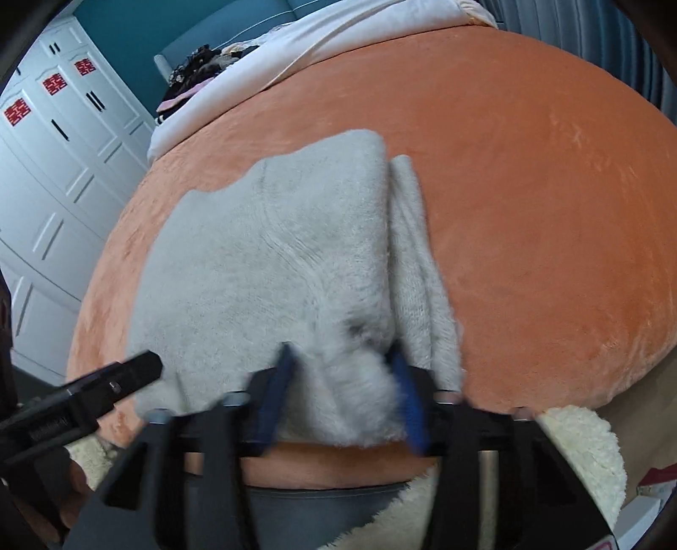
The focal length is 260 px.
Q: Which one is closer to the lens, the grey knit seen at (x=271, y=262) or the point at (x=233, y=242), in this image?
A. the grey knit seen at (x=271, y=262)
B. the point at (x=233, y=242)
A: A
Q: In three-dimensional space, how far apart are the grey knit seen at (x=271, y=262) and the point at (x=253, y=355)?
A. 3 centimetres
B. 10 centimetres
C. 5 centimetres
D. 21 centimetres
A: C
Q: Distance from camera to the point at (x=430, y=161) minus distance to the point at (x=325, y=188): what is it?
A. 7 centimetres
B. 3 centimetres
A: A
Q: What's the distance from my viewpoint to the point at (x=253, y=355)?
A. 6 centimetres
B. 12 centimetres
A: B
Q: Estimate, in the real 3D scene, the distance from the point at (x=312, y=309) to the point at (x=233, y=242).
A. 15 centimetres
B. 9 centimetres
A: B
